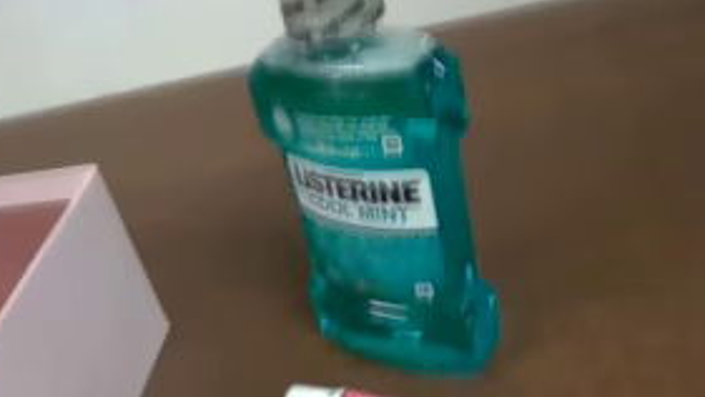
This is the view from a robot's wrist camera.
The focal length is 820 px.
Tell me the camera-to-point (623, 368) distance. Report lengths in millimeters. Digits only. 309
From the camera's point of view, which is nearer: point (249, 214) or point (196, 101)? point (249, 214)
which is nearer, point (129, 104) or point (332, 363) point (332, 363)
